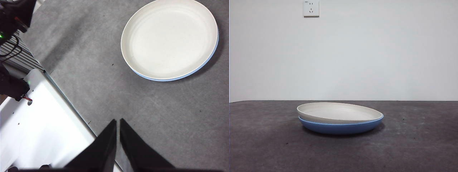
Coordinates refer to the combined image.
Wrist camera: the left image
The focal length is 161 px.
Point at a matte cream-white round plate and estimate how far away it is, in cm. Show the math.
Location: (169, 38)
Edge pixels: (120, 40), (218, 40)
Apparent span = 218 - 120 = 98 px
True span ~ 20.6 cm
Distance = focal length * true span / apparent span = 161 * 20.6 / 98 = 33.8 cm
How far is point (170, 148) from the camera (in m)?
0.302
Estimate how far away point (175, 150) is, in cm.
29.8
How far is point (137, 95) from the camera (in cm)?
36.7
